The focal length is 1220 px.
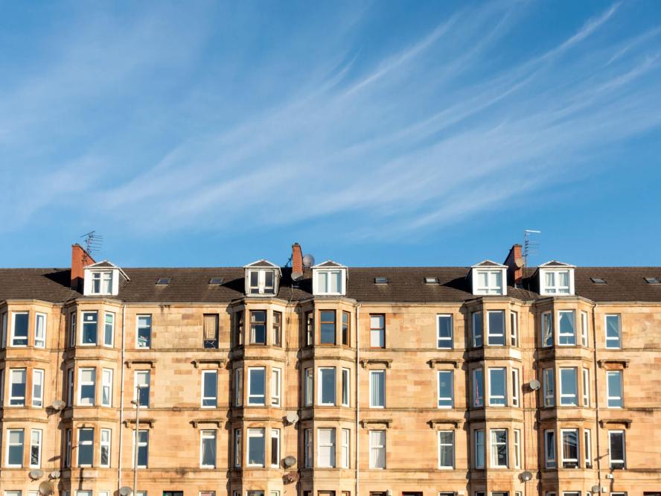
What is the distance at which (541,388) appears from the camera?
70.7m

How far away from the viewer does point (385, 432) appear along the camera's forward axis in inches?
2777

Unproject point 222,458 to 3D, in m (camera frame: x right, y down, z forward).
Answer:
(-6.17, 12.06, 70.09)

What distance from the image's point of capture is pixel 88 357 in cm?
7063

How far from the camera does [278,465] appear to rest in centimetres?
6983

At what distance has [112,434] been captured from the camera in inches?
2771

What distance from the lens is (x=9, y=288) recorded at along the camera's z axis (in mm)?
75034

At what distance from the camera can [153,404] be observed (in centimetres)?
7099

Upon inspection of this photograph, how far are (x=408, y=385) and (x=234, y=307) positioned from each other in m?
11.2

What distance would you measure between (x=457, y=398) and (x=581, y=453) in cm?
764

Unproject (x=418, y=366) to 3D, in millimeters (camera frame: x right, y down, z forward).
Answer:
(5161, 6947, 71476)

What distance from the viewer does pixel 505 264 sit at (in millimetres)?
77884

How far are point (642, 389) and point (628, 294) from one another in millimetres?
5986

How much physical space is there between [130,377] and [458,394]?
19112mm

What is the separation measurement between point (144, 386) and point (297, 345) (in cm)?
920

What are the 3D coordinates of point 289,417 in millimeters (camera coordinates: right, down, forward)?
(-2370, 9718, 70137)

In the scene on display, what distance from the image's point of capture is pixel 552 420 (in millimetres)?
69626

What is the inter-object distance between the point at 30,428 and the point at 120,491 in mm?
6265
